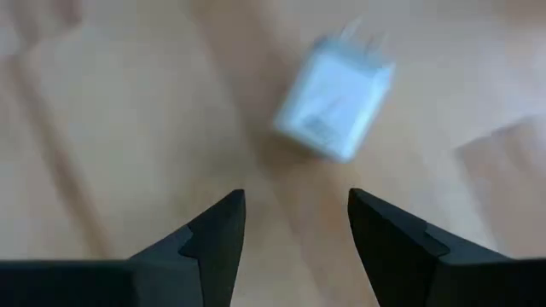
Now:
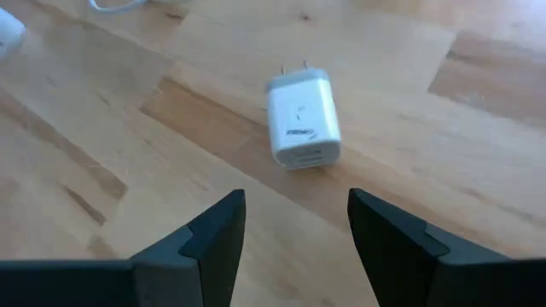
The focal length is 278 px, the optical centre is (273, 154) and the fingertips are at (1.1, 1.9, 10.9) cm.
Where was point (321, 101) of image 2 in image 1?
[360, 109]
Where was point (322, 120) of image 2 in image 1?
[346, 131]
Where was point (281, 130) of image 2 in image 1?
[300, 106]
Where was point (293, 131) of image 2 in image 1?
[312, 121]
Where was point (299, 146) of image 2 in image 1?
[308, 141]
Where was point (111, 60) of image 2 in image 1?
out of view
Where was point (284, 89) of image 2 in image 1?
[335, 62]
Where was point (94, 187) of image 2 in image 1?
out of view
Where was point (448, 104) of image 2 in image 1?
[455, 177]
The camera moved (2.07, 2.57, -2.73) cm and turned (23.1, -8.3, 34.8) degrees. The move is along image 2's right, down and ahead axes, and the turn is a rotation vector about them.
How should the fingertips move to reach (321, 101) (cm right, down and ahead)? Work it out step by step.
Same point in image 1: (360, 109)
Lens distortion: small
With the camera's turn undone = (360, 109) rotated by (-23.1, 8.3, -34.8) degrees = (392, 160)
Shift in x = 392 - 321 = 71 px
Pixels from centre = 392 - 273 = 119 px
Depth = (focal length · move right - pixels from centre · move ahead) / shift = (278 · 2.07 - 119 · (-2.73)) / 71 = (575.46 - (-324.87)) / 71 = 900.33 / 71 = 12.7 cm
Right of the camera = (x - centre x) · depth / focal length = (321 - 273) · 12.7 / 278 = 2.2 cm
Down from the camera = (y - centre y) · depth / focal length = (101 - 154) · 12.7 / 278 = -2.4 cm
From the fingertips = (right, down, depth) - fingertips = (2.2, -2.4, 12.7) - (1.1, 1.9, 10.9) = (1.1, -4.3, 1.8) cm
Between the fingers? no
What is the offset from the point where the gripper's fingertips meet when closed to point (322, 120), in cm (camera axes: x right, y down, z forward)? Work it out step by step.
Same point in image 1: (346, 131)
Lens distortion: small
With the camera's turn undone = (346, 131) rotated by (-23.1, 8.3, -34.8) degrees = (397, 187)
Shift in x = 397 - 322 = 75 px
Pixels from centre = 397 - 273 = 124 px
Depth = (focal length · move right - pixels from centre · move ahead) / shift = (278 · 2.07 - 124 · (-2.73)) / 75 = (575.46 - (-338.52)) / 75 = 913.98 / 75 = 12.2 cm
Right of the camera = (x - centre x) · depth / focal length = (322 - 273) · 12.2 / 278 = 2.2 cm
Down from the camera = (y - centre y) · depth / focal length = (120 - 154) · 12.2 / 278 = -1.5 cm
From the fingertips = (right, down, depth) - fingertips = (2.2, -1.5, 12.2) - (1.1, 1.9, 10.9) = (1.1, -3.4, 1.3) cm
Between the fingers? no
